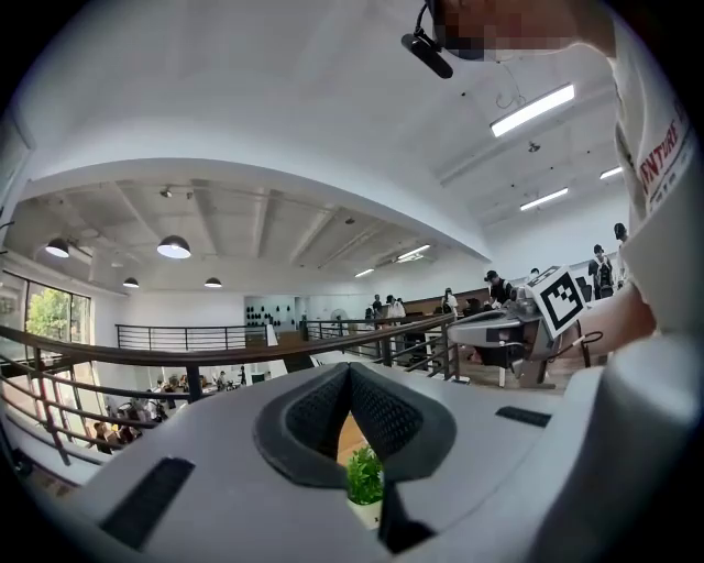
* **point (444, 236) camera distance:** 8 feet
* **range to point (371, 272):** 21 feet
* **distance from point (461, 289) to point (371, 272):** 11 feet
* **nearer the camera, point (461, 289) or point (402, 289):** Point (461, 289)
* **point (348, 279) camera range:** 21 feet
* **foreground pick, point (493, 238) vs point (341, 277):** Point (493, 238)
* **range point (493, 238) to point (402, 289):** 11 feet
